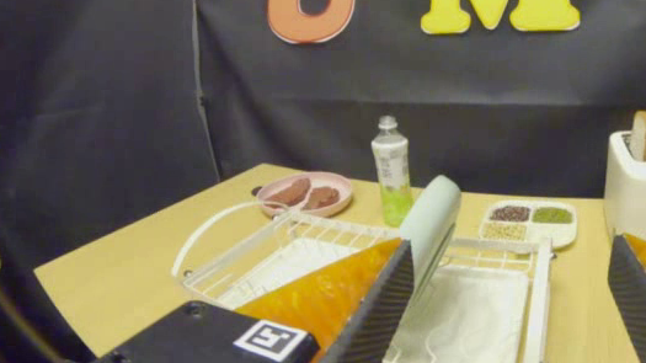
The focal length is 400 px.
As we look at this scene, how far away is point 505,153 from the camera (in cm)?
77.7

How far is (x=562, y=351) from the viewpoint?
32.1cm

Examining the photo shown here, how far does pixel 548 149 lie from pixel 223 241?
67.9 centimetres

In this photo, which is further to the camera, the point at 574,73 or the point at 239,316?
the point at 574,73

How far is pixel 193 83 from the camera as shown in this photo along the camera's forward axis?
115.4 centimetres

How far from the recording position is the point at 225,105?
3.776 ft

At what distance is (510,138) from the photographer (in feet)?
2.49

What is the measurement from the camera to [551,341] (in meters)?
0.34

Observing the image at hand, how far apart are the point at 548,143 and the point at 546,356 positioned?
567 mm

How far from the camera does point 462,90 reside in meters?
0.78

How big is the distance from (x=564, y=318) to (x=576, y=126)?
511mm

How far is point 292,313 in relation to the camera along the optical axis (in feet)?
0.36

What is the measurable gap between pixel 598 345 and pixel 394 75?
73.0cm

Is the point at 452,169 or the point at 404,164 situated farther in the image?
the point at 452,169

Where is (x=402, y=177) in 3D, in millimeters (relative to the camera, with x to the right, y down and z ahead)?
(135, -8, 661)

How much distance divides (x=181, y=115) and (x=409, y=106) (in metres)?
0.71

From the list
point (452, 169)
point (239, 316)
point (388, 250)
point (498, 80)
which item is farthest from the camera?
point (452, 169)

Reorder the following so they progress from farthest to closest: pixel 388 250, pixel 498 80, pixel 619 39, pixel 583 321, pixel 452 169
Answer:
pixel 452 169
pixel 498 80
pixel 619 39
pixel 583 321
pixel 388 250

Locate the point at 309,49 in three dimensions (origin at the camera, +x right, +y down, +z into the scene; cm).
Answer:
(-4.9, -35.7, 93.9)

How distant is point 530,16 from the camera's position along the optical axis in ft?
2.10

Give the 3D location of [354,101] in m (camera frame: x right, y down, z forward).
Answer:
(0.075, -0.213, 0.922)

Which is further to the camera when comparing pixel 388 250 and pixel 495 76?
pixel 495 76

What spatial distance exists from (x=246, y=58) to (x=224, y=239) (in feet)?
1.97
